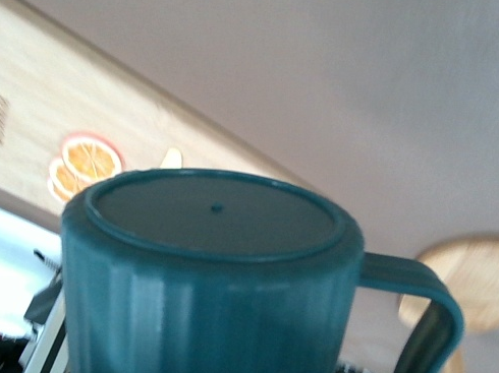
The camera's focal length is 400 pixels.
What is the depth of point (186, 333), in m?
0.08
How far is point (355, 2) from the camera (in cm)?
23.9
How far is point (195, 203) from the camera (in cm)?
10.2
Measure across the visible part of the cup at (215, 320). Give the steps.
True size ≈ 10.8 cm
Endpoints: (67, 323), (462, 317)
Size in pixels = √((462 - 67)² + (323 - 317)²) = 395 px
